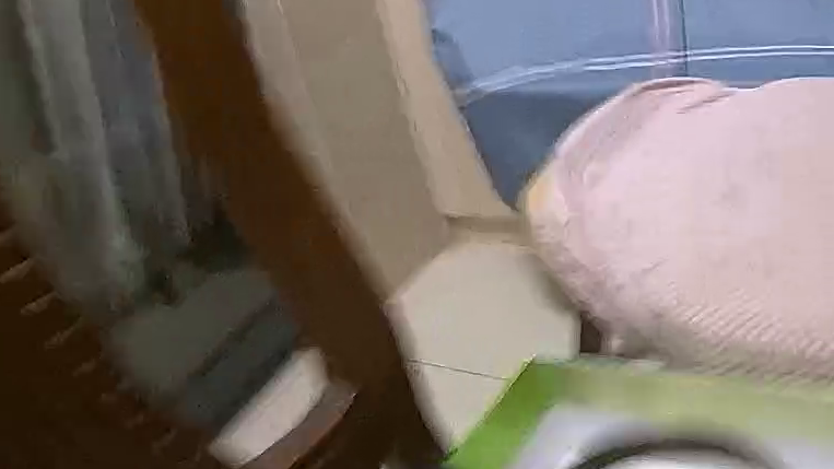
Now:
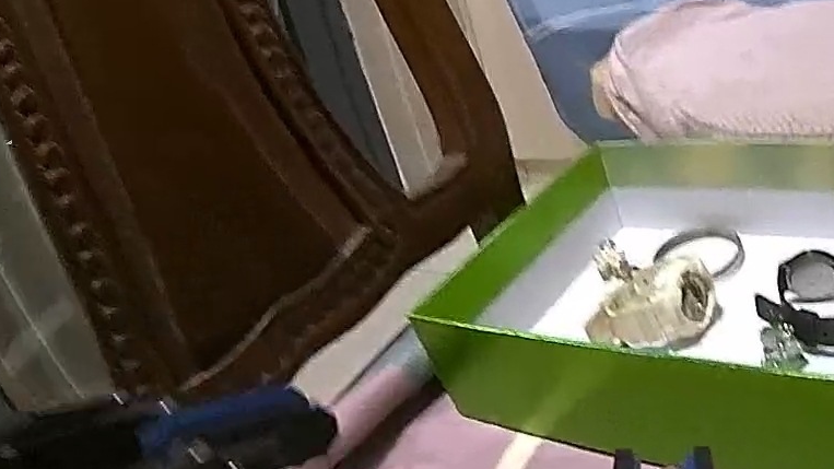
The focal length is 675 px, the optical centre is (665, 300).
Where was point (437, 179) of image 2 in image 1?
[317, 428]
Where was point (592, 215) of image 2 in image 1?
[535, 446]
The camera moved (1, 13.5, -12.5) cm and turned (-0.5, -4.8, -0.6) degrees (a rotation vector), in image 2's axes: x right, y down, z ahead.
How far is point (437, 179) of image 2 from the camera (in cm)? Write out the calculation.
In image 1: (317, 428)
Lens distortion: too large to triangulate
Depth ~ 41.2 cm
